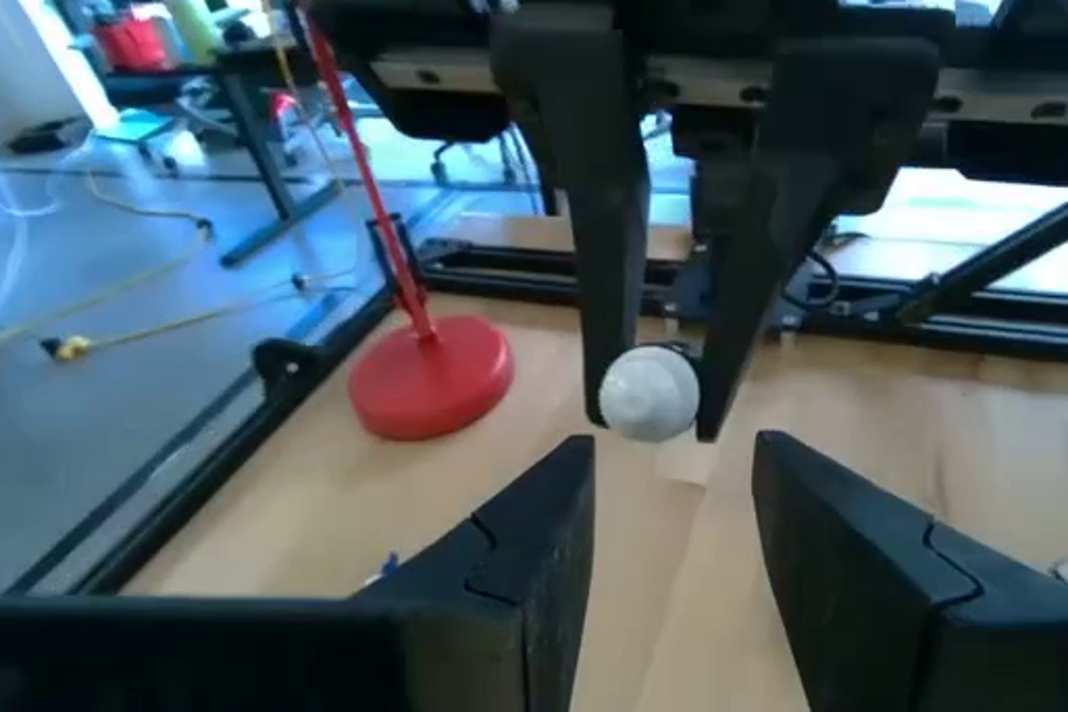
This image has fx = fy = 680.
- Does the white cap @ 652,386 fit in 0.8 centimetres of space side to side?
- No.
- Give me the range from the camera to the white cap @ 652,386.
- 11.9 centimetres.
